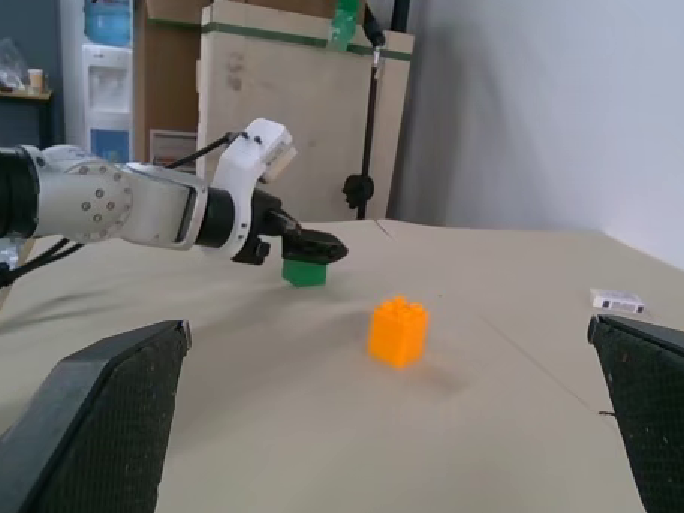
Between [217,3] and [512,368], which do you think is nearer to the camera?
[512,368]

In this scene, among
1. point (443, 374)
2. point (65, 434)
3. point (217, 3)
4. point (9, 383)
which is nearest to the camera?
point (65, 434)

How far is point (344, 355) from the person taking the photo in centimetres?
43.9

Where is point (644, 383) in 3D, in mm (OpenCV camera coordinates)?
(44, 19, 83)

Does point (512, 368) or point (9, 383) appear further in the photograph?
point (512, 368)

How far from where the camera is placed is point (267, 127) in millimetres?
493

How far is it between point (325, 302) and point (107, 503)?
45.9 cm

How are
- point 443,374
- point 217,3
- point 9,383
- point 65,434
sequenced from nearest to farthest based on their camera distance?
1. point 65,434
2. point 9,383
3. point 443,374
4. point 217,3

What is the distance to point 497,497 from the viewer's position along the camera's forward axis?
1.003 feet

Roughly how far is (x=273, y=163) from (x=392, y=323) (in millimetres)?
166

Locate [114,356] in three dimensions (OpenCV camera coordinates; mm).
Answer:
(-30, 13, 79)

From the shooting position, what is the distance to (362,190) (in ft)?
4.201

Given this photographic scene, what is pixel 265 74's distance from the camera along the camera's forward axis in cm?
119.0

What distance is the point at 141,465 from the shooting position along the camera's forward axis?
0.265ft

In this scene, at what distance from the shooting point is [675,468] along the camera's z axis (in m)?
0.074

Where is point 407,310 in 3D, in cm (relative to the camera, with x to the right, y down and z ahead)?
(4.9, 4.0, 43.9)

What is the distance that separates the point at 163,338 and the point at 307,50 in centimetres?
119.6

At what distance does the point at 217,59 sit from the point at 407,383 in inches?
35.69

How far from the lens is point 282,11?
3.840ft

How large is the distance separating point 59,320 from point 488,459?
1.037ft

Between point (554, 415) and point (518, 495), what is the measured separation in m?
0.103

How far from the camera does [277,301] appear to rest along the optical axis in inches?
20.36

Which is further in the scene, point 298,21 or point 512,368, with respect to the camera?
point 298,21
